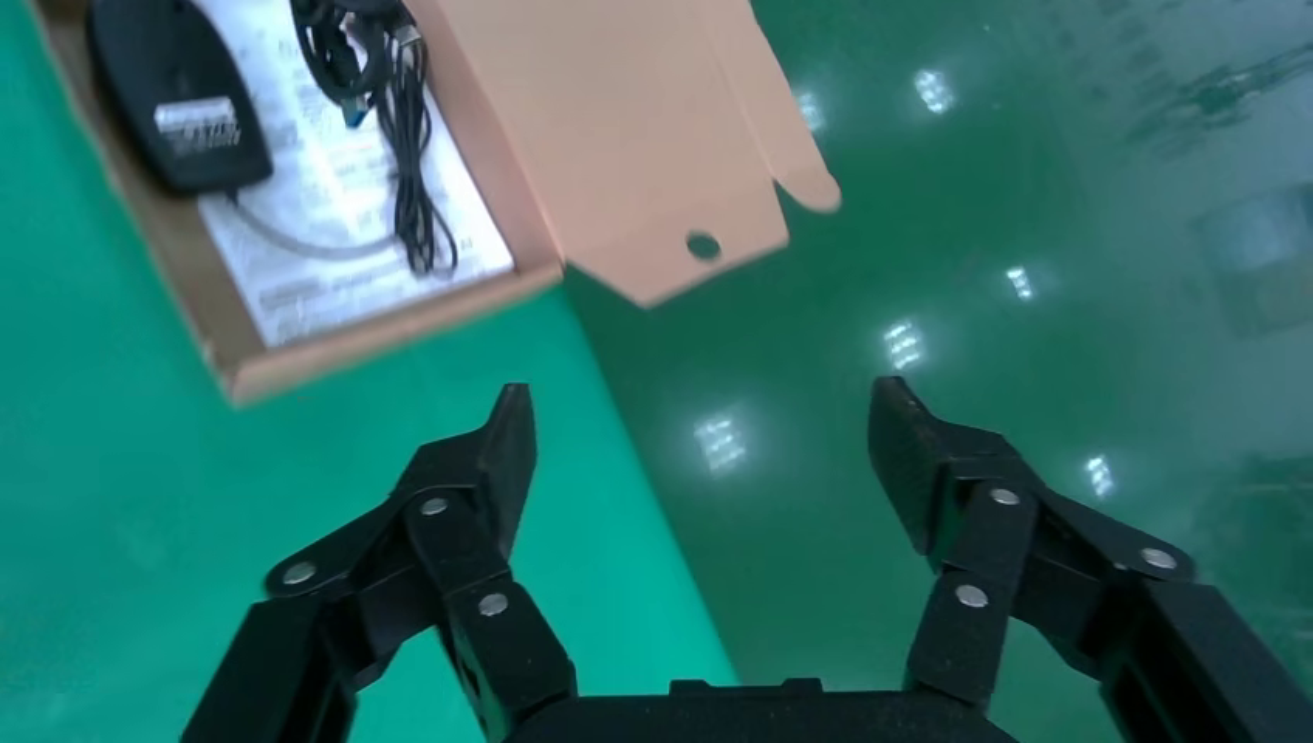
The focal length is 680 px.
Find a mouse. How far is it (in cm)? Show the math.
Location: (171, 81)
Edges: (119, 117), (235, 64)
Size in the image = √((235 - 119)² + (117 - 64)²) = 128 px
Actual size ≈ 6.1 cm
Distance = focal length · actual size / size in the image = 680 · 6.1 / 128 = 32.4 cm
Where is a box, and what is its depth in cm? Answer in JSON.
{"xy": [617, 104], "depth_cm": 41.9}
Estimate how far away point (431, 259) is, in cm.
39.3
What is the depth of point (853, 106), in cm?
65.5
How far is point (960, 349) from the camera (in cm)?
66.1
